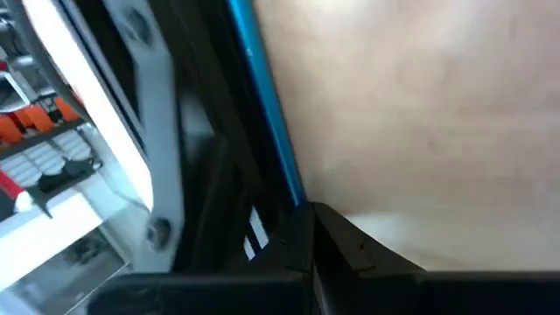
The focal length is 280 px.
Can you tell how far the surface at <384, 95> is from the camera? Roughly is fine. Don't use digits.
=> Three inches
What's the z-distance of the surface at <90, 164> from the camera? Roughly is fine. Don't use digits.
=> Seventy-nine inches
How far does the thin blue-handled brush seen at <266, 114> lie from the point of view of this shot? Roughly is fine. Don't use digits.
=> Three inches
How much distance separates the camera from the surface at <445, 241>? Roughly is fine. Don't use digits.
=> Three inches
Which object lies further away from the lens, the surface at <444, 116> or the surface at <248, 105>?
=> The surface at <248, 105>
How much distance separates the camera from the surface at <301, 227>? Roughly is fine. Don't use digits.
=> Three inches
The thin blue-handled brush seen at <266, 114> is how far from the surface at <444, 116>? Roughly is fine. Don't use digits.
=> Two inches
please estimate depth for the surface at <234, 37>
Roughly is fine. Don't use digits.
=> Three inches
